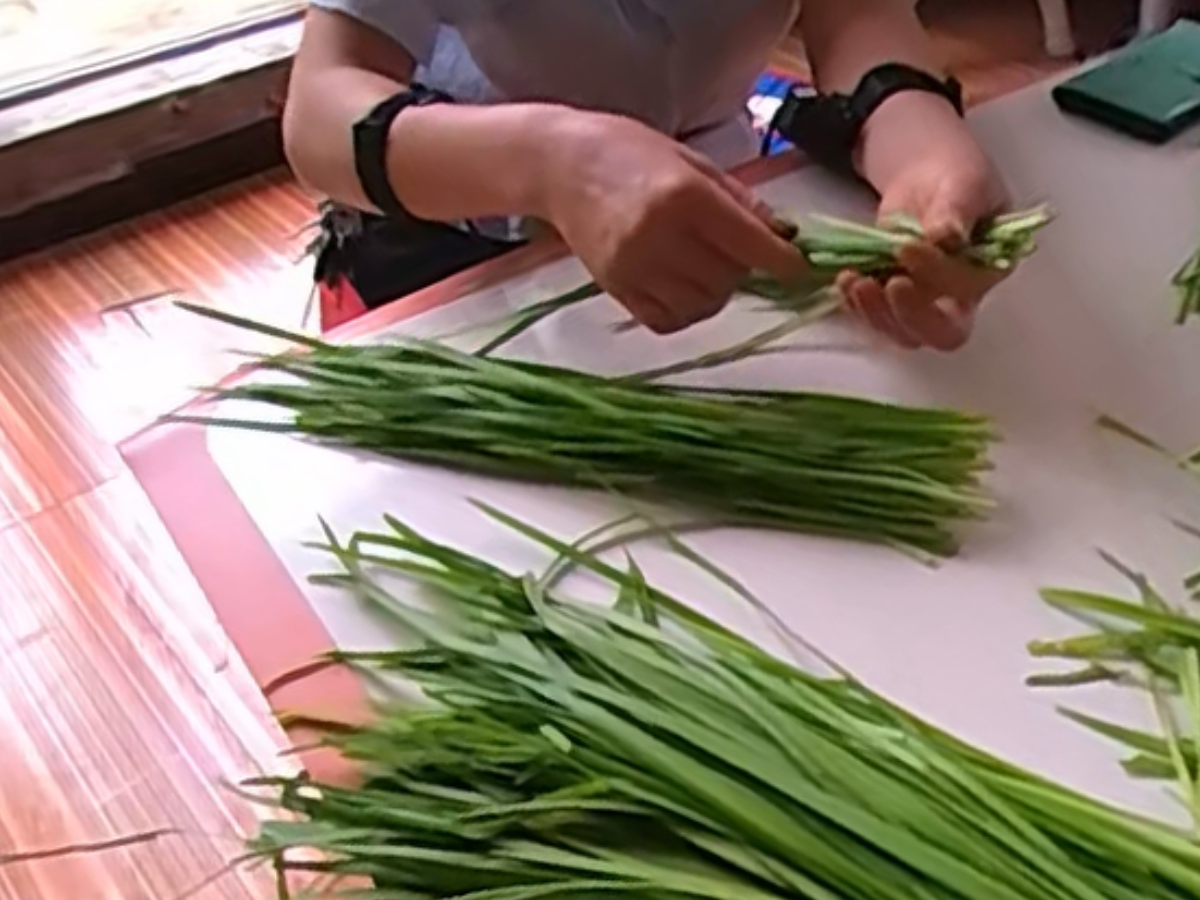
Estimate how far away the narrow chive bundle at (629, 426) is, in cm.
57.7
